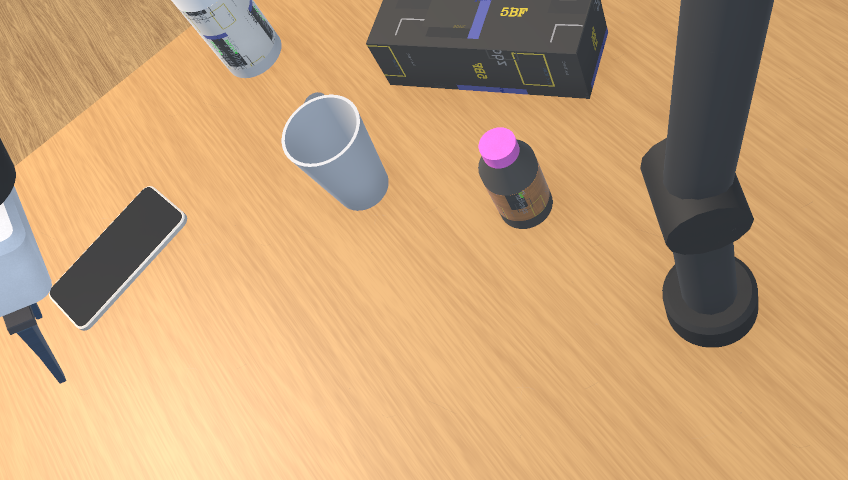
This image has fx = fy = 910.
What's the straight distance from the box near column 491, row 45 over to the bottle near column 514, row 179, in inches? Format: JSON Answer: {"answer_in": 5.8}
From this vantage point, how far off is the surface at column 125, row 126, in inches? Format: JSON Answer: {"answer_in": 39.7}
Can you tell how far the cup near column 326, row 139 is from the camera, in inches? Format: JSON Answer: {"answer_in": 32.9}
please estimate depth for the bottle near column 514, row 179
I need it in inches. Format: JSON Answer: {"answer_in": 28.5}
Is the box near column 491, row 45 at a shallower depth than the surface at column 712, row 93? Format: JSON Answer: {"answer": false}
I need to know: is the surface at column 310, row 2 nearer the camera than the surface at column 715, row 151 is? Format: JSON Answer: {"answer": false}
